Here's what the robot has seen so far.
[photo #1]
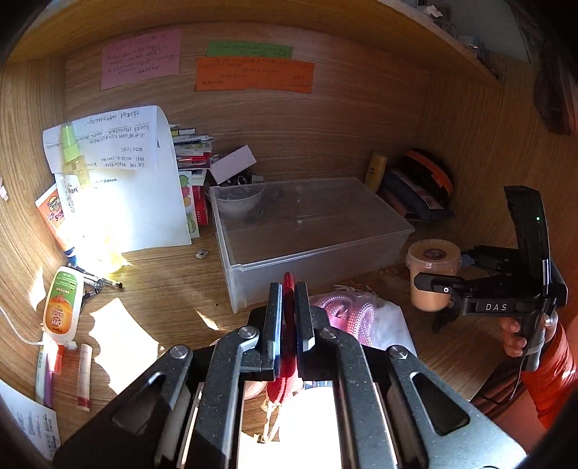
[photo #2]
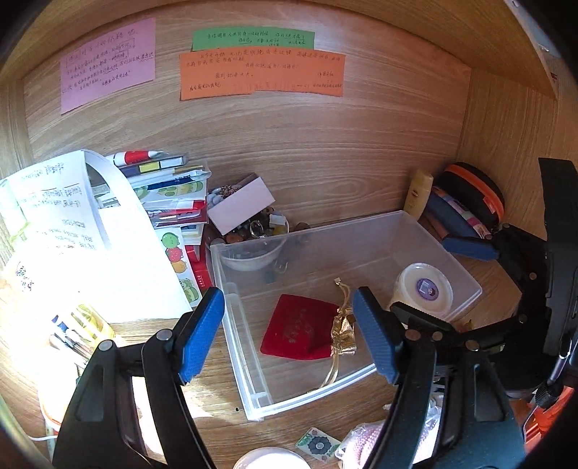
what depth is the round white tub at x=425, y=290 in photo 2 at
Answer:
18.4cm
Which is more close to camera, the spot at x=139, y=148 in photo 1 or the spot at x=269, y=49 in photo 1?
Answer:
the spot at x=139, y=148 in photo 1
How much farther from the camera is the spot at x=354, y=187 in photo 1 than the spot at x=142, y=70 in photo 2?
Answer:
23.1cm
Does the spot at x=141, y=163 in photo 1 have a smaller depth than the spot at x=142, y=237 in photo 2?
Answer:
nope
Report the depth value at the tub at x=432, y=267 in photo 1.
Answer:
19.0cm
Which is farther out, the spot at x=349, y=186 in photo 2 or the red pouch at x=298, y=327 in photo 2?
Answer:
the spot at x=349, y=186 in photo 2
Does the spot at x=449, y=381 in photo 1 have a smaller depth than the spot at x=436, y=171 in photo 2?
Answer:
yep
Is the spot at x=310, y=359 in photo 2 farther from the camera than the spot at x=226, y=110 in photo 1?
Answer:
nope
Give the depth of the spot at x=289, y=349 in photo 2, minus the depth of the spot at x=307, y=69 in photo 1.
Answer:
-13.0cm
